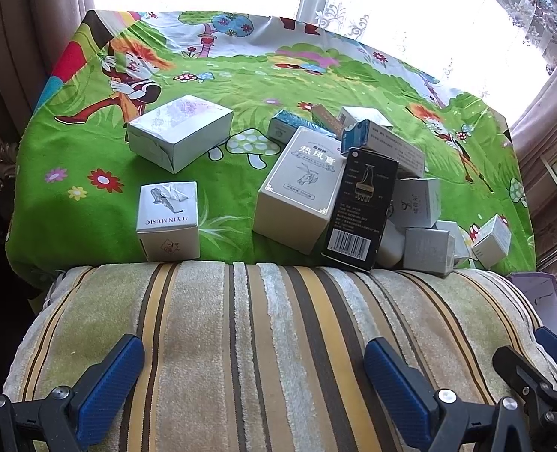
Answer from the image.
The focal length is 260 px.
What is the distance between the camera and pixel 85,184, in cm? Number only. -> 18.3
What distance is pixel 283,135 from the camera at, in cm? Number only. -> 27.9
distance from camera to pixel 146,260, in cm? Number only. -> 18.1
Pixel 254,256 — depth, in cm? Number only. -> 20.4
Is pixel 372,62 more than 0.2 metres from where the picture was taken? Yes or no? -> yes
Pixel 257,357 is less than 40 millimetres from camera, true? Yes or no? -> no
